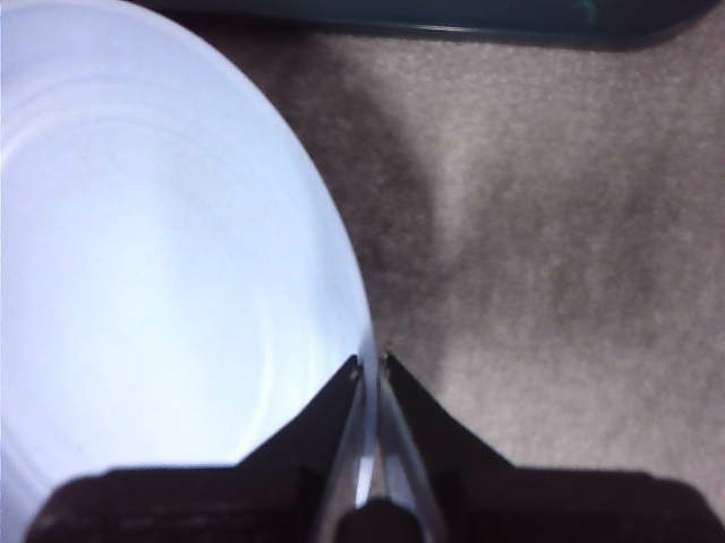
Depth to the grey table seen at [544, 226], please.
1) 28.3 centimetres
2) 60.2 centimetres
3) 6.3 centimetres
4) 13.3 centimetres
4) 13.3 centimetres
Depth to the surface at [33, 311], please.
1) 33.8 centimetres
2) 17.6 centimetres
3) 9.1 centimetres
2) 17.6 centimetres
Depth to the surface at [650, 225], please.
1) 12.6 centimetres
2) 27.5 centimetres
1) 12.6 centimetres
Depth to the surface at [363, 473], please.
1) 22.6 centimetres
2) 11.9 centimetres
2) 11.9 centimetres
Depth to the surface at [239, 407], please.
1) 16.2 centimetres
2) 25.6 centimetres
1) 16.2 centimetres
